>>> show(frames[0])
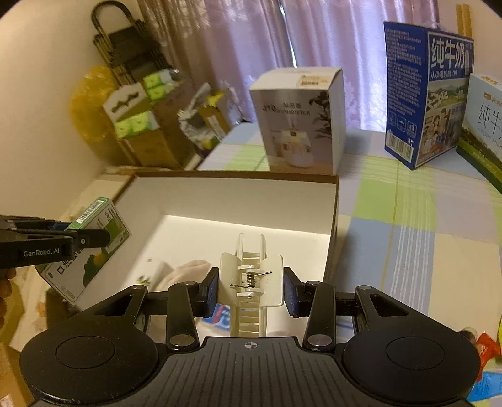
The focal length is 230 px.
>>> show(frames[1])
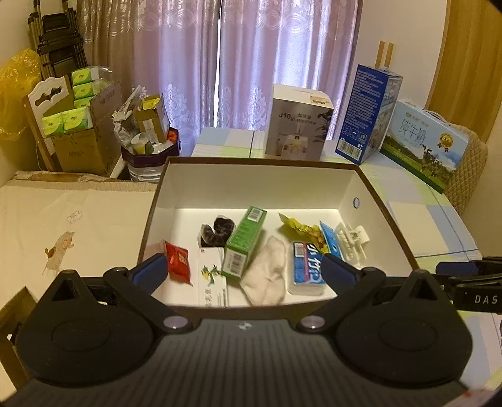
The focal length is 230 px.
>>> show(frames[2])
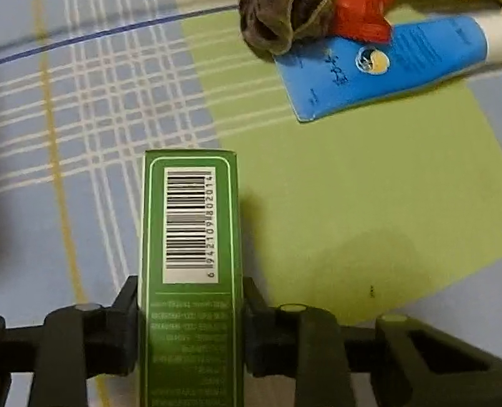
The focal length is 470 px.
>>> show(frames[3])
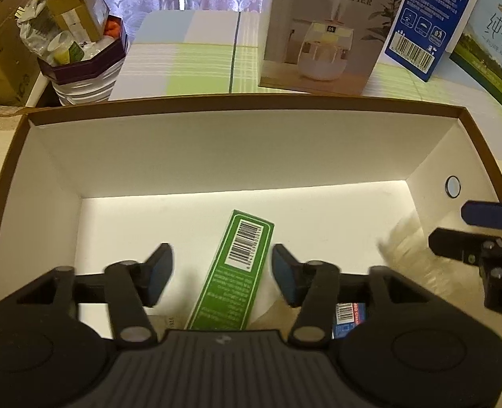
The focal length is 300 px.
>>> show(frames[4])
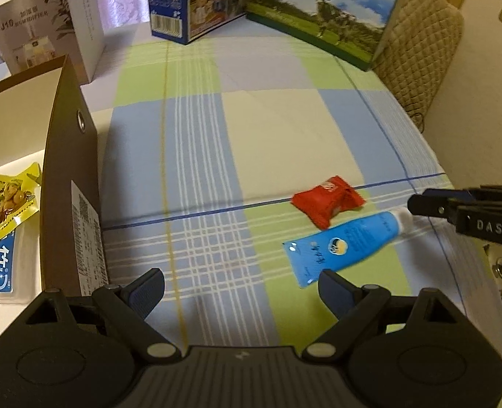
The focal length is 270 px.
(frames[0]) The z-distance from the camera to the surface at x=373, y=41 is 830 mm.
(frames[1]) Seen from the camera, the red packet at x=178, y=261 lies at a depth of 309 mm.
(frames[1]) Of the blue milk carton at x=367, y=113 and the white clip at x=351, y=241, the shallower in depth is the white clip.
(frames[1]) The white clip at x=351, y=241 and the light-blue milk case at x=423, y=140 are 483 mm apart.
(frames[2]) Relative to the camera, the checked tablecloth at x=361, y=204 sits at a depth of 204 mm.
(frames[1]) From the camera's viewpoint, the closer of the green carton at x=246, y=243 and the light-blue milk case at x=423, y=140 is the green carton.
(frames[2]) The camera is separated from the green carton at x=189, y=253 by 128 mm.
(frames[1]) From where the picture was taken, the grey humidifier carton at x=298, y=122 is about 462 mm away.
